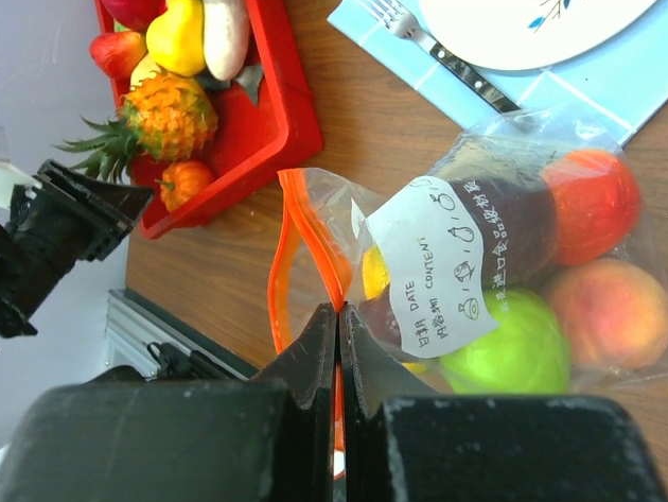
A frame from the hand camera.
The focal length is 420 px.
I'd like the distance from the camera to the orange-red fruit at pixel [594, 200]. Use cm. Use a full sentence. The distance from the camera to the orange-red fruit at pixel [594, 200] is 23.6 centimetres.
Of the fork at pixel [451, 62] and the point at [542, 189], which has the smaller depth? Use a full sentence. For the fork at pixel [451, 62] versus the point at [542, 189], closer to the camera is the point at [542, 189].
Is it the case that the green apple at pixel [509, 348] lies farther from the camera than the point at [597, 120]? No
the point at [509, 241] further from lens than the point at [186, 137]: No
